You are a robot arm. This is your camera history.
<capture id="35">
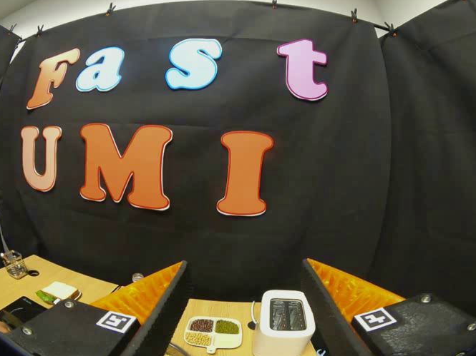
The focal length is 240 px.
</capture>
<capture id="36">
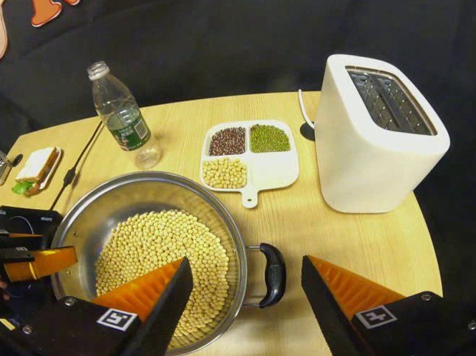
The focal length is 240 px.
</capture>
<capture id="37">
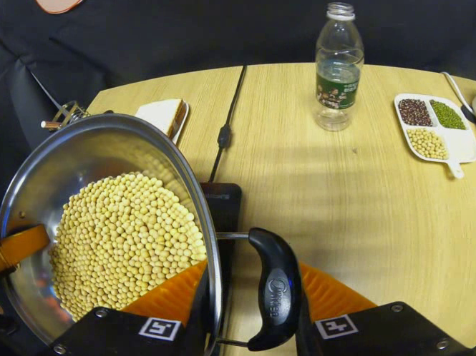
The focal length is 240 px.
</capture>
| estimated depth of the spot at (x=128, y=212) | 188 mm |
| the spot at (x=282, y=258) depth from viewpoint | 111 mm |
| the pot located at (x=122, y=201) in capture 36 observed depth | 292 mm |
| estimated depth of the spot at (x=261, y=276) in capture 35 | 682 mm |
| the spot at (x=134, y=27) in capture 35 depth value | 581 mm |
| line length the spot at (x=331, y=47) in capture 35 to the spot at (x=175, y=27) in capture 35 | 512 mm |
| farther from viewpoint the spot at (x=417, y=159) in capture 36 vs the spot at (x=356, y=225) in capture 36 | the spot at (x=356, y=225) in capture 36 |
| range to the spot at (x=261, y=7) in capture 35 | 560 mm |
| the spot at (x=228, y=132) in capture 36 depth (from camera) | 384 mm |
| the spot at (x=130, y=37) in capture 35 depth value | 584 mm |
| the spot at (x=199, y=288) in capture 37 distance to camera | 99 mm |
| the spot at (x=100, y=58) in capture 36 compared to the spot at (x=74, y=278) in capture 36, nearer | the spot at (x=74, y=278) in capture 36 |
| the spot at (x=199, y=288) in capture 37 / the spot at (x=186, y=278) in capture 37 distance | 17 mm |
